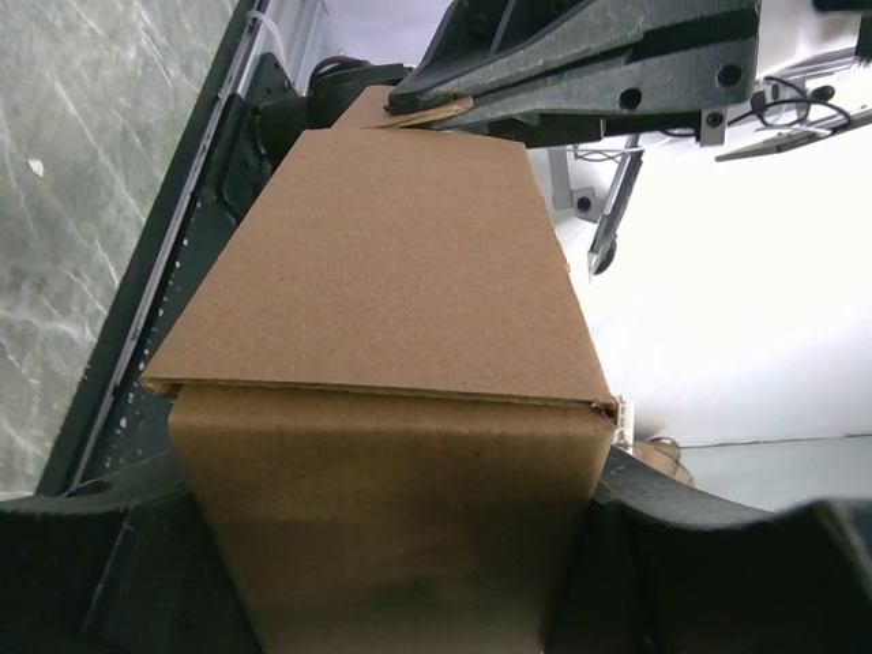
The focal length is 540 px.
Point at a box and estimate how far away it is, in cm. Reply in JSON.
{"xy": [391, 425], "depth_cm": 6.4}
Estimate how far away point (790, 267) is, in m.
1.201
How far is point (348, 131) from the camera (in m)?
0.141
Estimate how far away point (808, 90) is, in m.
0.694
